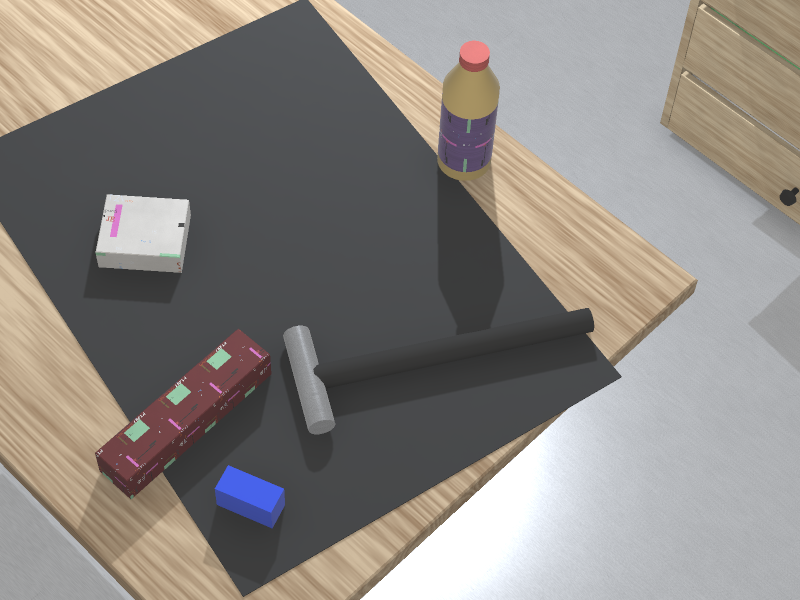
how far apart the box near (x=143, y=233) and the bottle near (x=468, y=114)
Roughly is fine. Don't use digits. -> One foot
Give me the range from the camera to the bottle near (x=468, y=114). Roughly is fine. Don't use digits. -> Six feet
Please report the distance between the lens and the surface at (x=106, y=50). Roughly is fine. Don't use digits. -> Six feet
